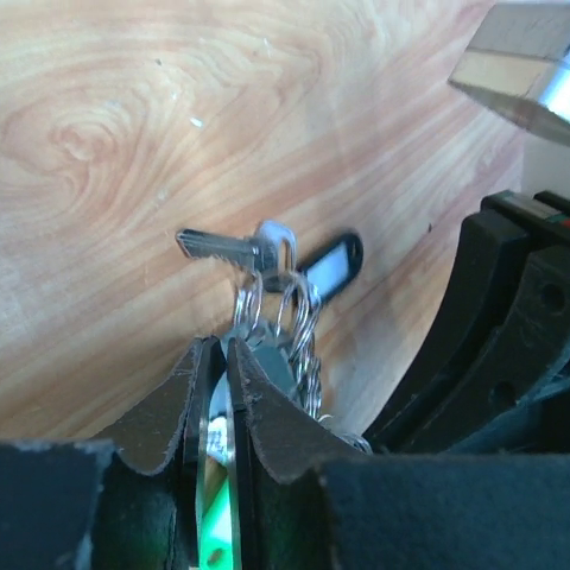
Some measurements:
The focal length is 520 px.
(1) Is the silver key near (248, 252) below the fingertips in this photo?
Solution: No.
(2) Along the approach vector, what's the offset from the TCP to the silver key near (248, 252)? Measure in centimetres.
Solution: Looks like 3.5 centimetres.
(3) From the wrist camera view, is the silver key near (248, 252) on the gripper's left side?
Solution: no
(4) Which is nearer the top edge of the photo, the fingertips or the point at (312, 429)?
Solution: The fingertips are nearer the top of the photo than the point at (312, 429).
